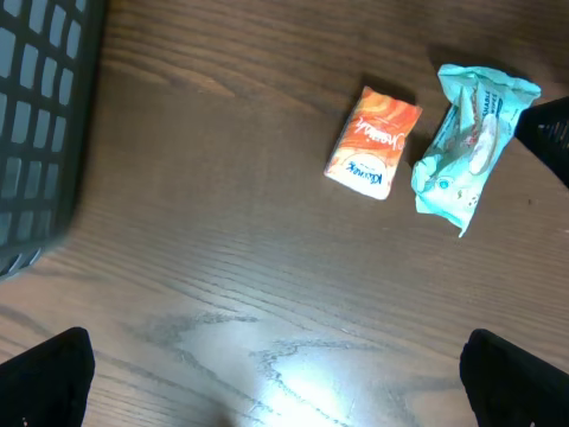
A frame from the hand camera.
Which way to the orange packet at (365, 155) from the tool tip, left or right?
right
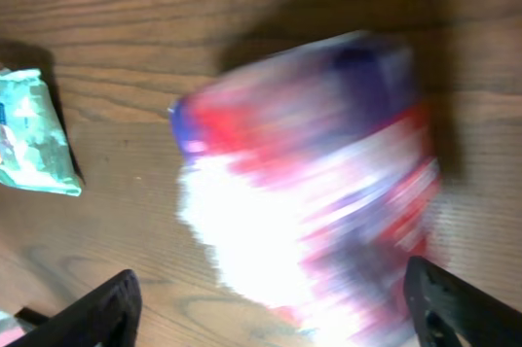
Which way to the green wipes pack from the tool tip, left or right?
left
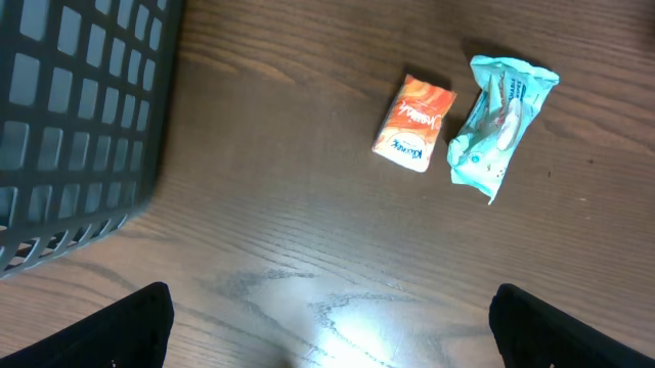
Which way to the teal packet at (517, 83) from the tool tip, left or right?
right
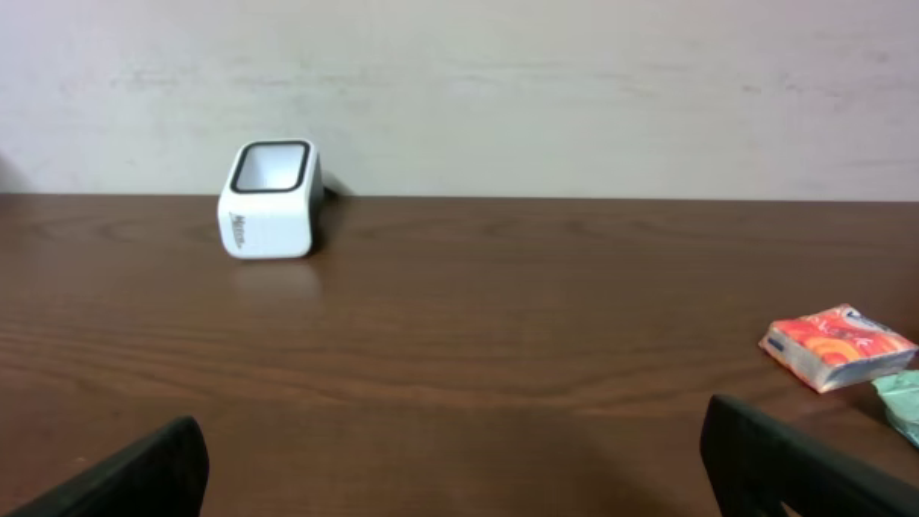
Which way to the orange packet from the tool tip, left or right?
right
